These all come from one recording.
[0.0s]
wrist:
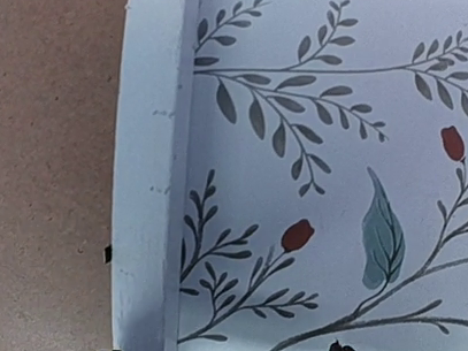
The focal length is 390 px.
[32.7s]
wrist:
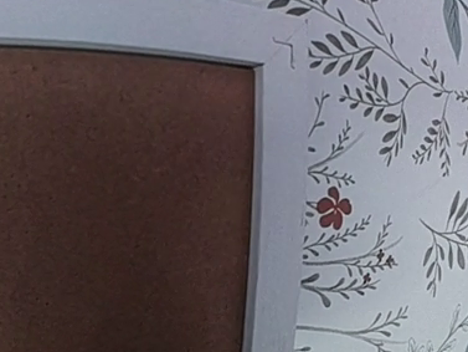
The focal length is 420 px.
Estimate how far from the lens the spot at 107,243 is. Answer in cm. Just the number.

9.1

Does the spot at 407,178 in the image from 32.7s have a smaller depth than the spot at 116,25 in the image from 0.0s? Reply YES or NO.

NO

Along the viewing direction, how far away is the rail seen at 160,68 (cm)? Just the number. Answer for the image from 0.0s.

9.0

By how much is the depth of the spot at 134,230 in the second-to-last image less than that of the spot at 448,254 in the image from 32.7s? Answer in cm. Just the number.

8.3

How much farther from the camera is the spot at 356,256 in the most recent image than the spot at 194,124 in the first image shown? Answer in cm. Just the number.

4.0

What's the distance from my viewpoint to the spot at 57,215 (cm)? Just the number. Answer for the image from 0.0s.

10.1

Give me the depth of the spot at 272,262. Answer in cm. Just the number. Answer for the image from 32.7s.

10.9

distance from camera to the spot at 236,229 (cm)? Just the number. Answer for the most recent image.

10.7

